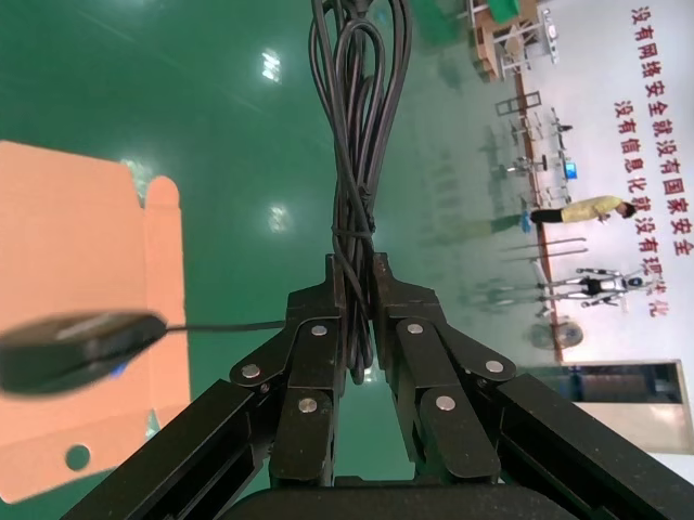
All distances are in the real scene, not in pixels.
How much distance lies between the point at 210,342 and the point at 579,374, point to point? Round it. 20 feet
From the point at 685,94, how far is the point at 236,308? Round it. 20 feet
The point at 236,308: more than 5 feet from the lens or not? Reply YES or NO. NO
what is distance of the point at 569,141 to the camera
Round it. 18 feet
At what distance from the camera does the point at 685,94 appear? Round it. 17 feet
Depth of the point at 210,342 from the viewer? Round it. 2 feet
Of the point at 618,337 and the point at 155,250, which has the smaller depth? the point at 155,250
